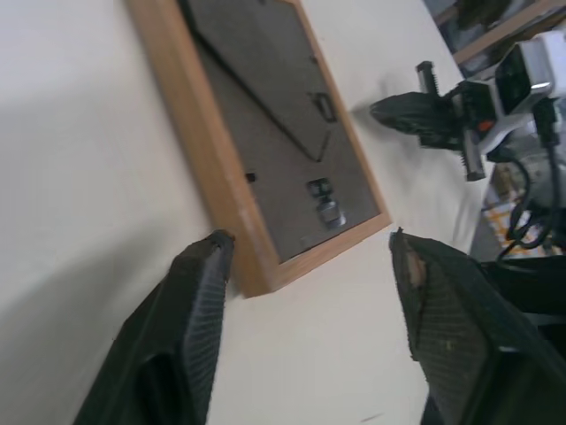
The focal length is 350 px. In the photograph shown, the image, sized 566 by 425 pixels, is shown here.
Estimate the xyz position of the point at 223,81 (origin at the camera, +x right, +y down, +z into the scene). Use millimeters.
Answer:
(-26, -56, 150)

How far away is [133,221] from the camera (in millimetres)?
126

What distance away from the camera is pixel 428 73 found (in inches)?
11.78

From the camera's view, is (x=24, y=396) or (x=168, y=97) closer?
(x=24, y=396)

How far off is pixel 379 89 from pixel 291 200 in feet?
0.702

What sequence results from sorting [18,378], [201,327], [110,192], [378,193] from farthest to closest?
[378,193]
[110,192]
[18,378]
[201,327]

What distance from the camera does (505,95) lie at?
25.4cm

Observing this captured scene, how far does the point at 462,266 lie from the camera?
0.075 m

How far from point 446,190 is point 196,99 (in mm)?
305

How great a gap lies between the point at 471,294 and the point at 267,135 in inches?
4.55

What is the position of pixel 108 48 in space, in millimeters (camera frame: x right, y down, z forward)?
(-71, -66, 139)

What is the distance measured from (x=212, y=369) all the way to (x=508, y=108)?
0.901 ft

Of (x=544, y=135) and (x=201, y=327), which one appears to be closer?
(x=201, y=327)

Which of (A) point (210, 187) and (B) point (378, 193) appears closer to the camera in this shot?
(A) point (210, 187)

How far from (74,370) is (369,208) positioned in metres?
0.165

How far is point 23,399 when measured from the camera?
0.092 meters

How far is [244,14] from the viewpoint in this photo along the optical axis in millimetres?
172

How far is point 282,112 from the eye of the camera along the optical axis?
17.2 cm

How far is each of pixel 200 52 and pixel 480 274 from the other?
13.2cm

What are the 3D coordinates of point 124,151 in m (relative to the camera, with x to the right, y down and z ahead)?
(-0.060, -0.023, 0.131)

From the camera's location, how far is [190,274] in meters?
0.076

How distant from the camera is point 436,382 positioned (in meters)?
0.077

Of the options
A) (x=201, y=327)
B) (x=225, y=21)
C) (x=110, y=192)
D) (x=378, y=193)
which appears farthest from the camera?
(x=378, y=193)
